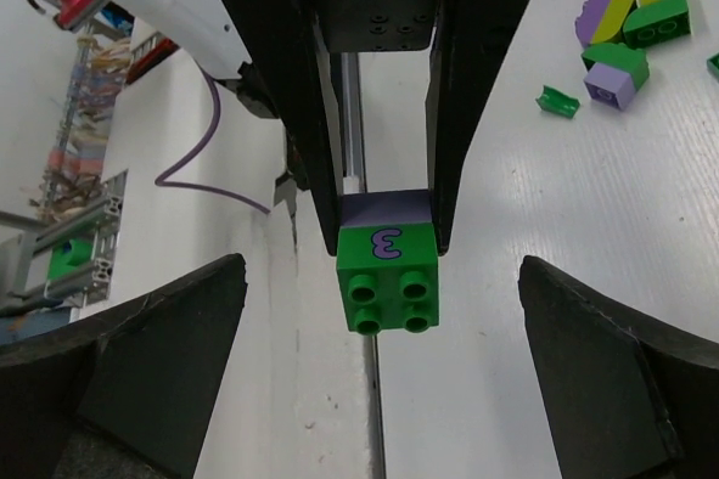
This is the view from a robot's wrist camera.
Horizontal centring requires the yellow-green lego at column 622, row 5 to move toward the left.
Pushing the green brick at column 386, row 263 to the yellow-green lego at column 622, row 5 moves it, in depth from the camera, farther
Vertical direction of the green brick at column 386, row 263 from the yellow-green lego at column 622, row 5 in the frame: down
In this photo, the way the green brick at column 386, row 263 must go, left or right, to reach the yellow-green lego at column 622, row 5 is right.
